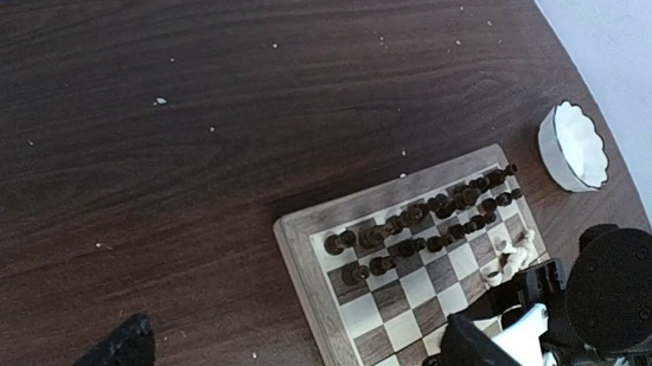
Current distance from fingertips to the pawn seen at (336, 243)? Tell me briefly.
The fingertips are 0.218 metres from the pawn seen at (336, 243).

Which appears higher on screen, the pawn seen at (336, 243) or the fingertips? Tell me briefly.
The pawn seen at (336, 243) is higher in the 2D image.

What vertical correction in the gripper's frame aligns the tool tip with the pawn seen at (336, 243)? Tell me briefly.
Move the gripper 0.118 metres down.

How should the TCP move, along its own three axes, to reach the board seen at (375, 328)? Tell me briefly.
It's 0.063 metres right, 0.182 metres down and 0.144 metres forward.

